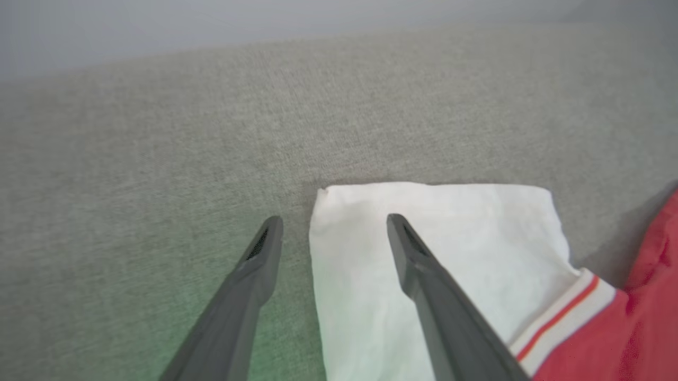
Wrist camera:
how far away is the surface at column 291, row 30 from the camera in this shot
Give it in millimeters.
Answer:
289 mm
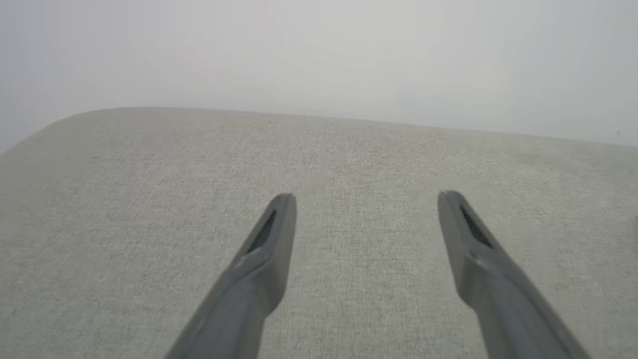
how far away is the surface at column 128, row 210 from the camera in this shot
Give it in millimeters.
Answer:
311 mm
